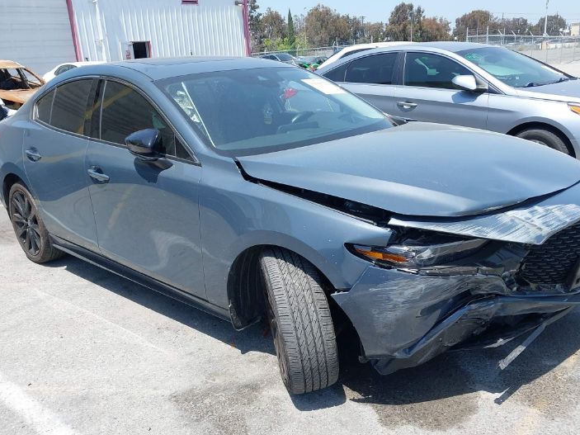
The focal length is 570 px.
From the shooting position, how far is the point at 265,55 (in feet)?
97.8

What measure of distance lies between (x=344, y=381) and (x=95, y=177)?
206 centimetres

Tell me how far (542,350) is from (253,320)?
5.32 ft

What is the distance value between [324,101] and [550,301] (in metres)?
2.03

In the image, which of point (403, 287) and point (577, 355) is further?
point (577, 355)

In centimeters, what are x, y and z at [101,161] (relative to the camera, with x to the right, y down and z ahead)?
(-123, -36, 373)

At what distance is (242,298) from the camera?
3124 mm

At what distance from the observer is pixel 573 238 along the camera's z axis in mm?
2727

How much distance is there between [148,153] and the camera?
3310 millimetres

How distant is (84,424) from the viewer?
9.24 ft

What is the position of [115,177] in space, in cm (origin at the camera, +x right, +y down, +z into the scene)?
(-110, -25, 361)

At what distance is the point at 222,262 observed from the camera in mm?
3027

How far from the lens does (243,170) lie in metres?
2.98

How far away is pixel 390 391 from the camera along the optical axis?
2.91m

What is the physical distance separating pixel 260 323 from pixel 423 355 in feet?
4.67

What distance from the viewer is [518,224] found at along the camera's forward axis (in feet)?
8.12

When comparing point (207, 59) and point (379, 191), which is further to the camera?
point (207, 59)

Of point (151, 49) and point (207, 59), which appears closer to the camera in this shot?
point (207, 59)

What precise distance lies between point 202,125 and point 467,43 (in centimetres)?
491

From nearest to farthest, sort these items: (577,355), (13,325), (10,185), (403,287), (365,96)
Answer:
(403,287), (577,355), (13,325), (10,185), (365,96)

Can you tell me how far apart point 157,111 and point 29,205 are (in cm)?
201

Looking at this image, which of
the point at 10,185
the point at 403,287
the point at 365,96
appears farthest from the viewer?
the point at 365,96

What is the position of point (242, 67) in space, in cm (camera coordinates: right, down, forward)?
(-32, -103, 397)
